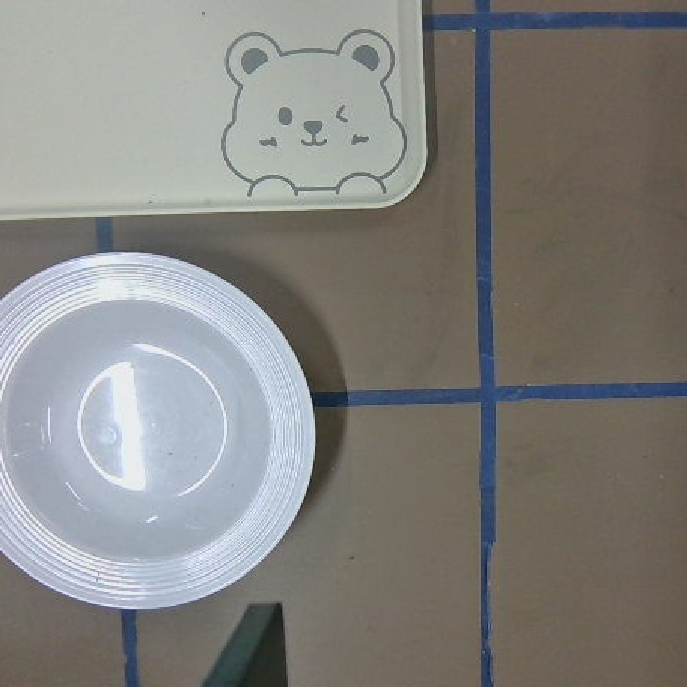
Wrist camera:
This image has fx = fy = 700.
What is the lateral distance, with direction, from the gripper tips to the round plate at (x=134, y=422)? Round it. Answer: Left: 8 inches
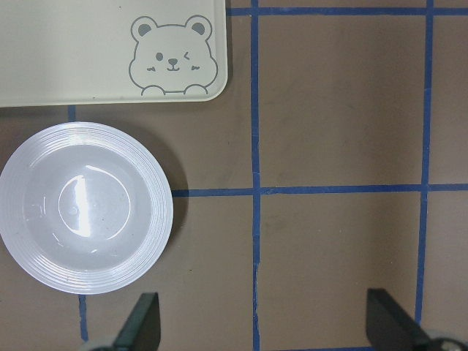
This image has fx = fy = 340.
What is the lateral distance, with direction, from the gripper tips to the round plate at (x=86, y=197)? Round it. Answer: Left: 8 inches
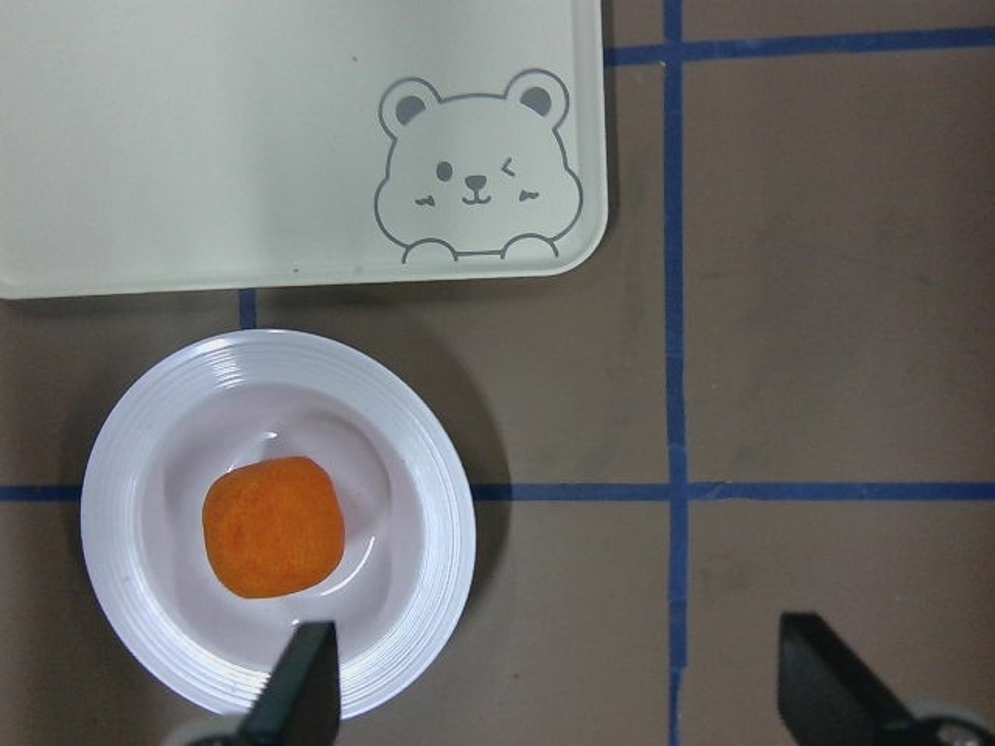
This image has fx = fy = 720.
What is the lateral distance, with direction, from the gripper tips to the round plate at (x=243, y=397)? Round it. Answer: Left: 6 inches
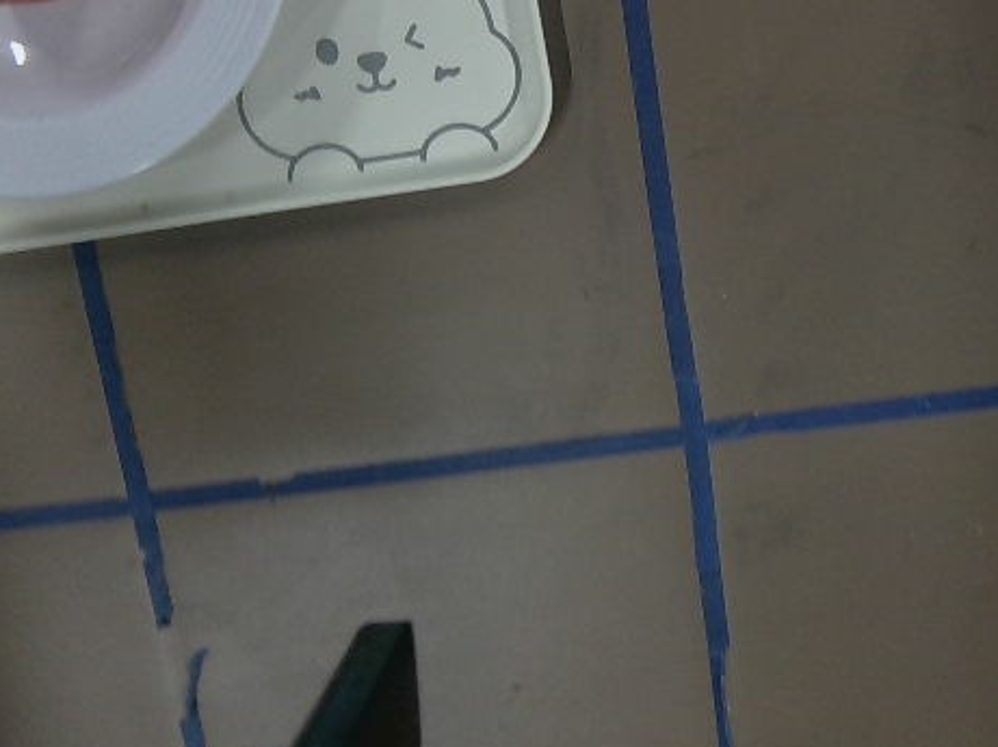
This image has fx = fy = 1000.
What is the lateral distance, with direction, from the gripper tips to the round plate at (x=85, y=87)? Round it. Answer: Left: 9 inches
